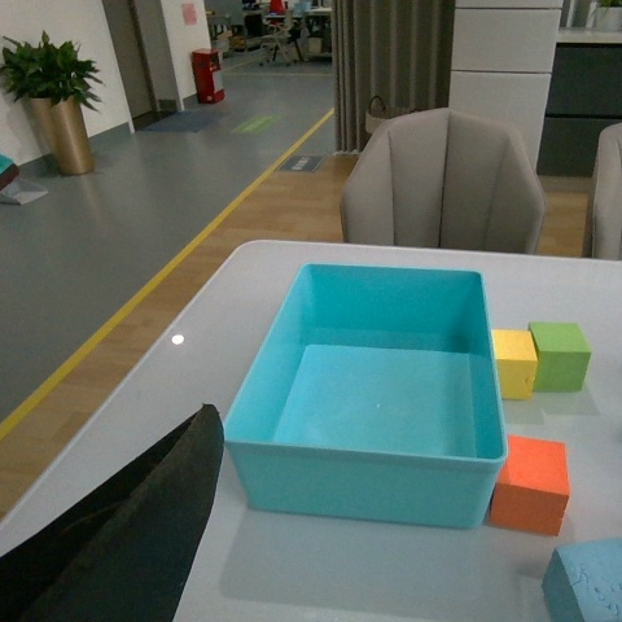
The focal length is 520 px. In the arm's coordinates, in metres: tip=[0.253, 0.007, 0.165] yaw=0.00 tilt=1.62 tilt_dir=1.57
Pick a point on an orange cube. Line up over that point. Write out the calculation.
Orange cube: pixel (533, 481)
Going straight down, the gripper lands: below the picture
Error right in the picture ≈ 0.128 m
Error up in the picture ≈ 0.244 m
Picture right, in the arm's axes = (cos(yaw), sin(yaw)) = (cos(0.00), sin(0.00)) = (1.000, 0.000)
Picture up, in the arm's axes = (-sin(yaw), cos(yaw)) = (0.000, 1.000)
Move = error right × picture right + error up × picture up = 0.128 × (1.000, 0.000) + 0.244 × (0.000, 1.000) = (0.128, 0.244) m
Goal = tip + move = (0.253, 0.007) + (0.128, 0.244) = (0.381, 0.251) m
Length of the move = √(0.128² + 0.244²) = 0.276 m
Lined up before the move (within 0.02 m)? 0.276 ≥ 0.02, so no
